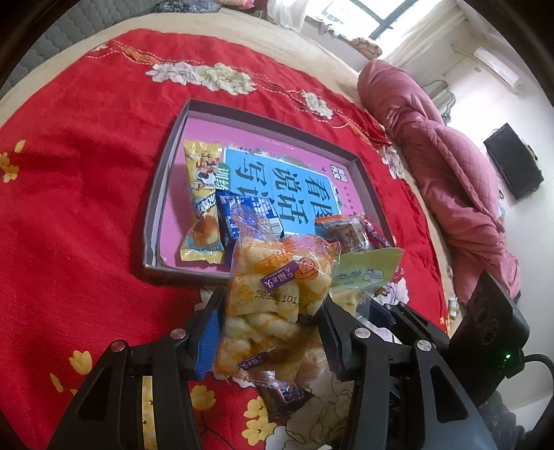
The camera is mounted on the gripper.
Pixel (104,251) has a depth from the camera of thirteen centimetres.
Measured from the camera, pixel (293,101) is thirty-eight centimetres away.
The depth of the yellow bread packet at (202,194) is seventeen centimetres.
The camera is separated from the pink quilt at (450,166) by fifty centimetres.
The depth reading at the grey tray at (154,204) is fifteen centimetres.
